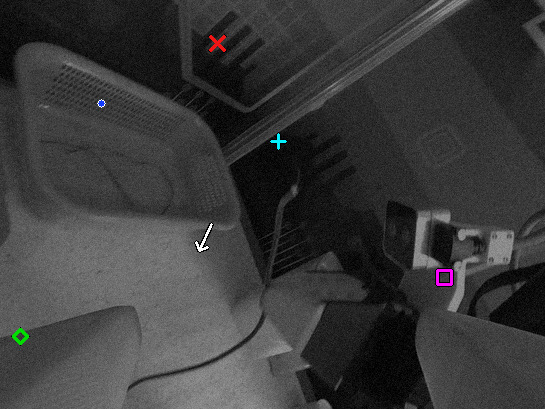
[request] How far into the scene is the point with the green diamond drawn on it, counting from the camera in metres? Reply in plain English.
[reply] It's roughly 0.072 m from the lens.
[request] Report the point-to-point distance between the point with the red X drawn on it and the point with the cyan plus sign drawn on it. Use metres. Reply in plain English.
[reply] It comes to 0.325 m.
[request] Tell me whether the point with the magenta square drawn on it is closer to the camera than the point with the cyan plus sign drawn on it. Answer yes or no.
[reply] yes
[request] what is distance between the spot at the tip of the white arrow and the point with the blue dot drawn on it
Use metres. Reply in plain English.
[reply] The distance is about 0.313 m.
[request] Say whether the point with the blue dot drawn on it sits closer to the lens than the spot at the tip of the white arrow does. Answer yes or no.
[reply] yes
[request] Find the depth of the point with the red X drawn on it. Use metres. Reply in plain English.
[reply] It's about 0.588 m away.
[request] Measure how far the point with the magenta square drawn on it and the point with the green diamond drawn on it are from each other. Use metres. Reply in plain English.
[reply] Close to 0.207 m.
